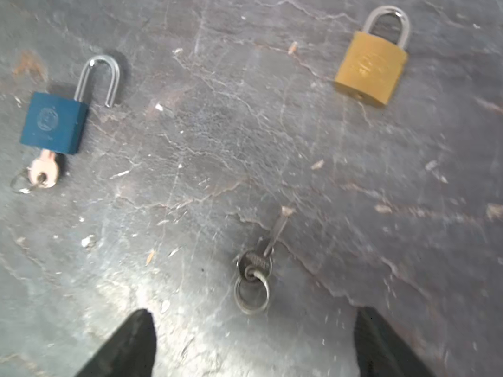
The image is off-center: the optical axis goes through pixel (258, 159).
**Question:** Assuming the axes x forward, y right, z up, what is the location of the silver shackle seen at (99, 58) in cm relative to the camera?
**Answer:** 15.3, -7.6, 4.4

